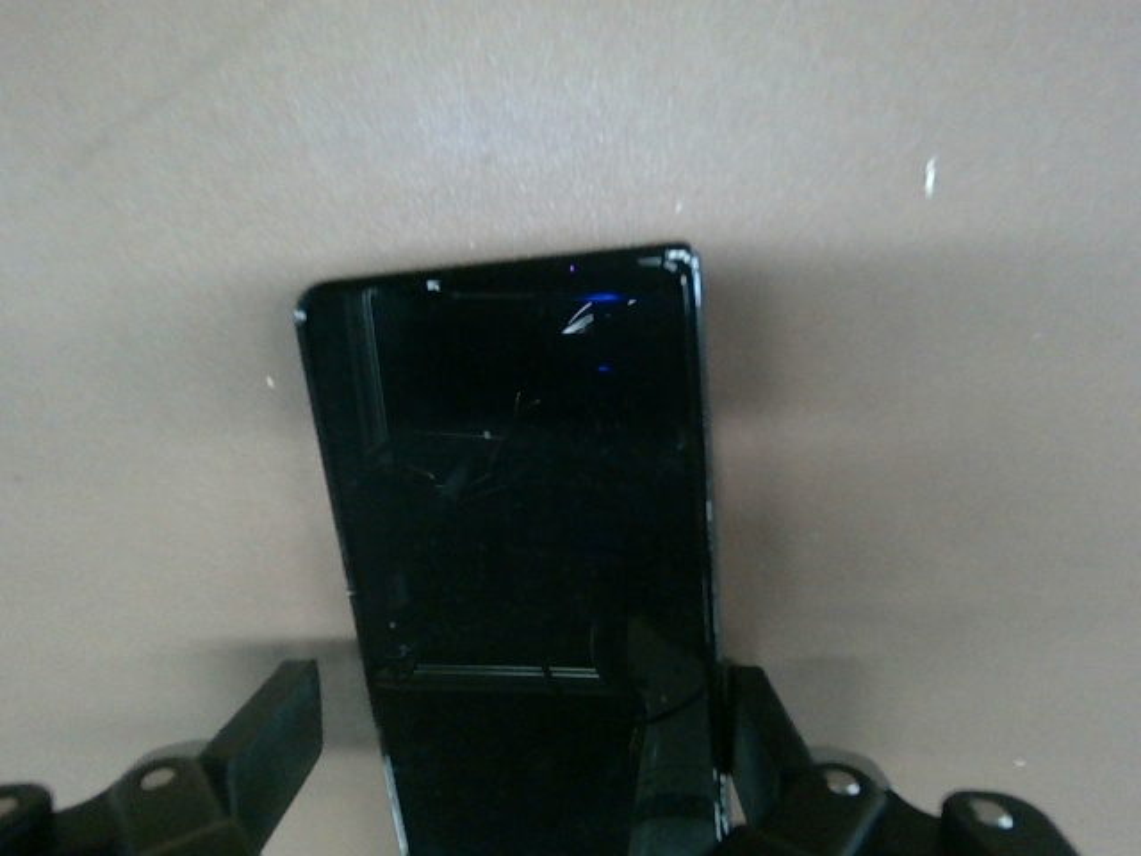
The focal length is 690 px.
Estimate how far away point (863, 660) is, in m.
0.139
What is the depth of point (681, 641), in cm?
13.0
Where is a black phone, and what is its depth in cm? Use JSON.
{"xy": [508, 411], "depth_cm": 12.0}
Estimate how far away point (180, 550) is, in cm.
14.1
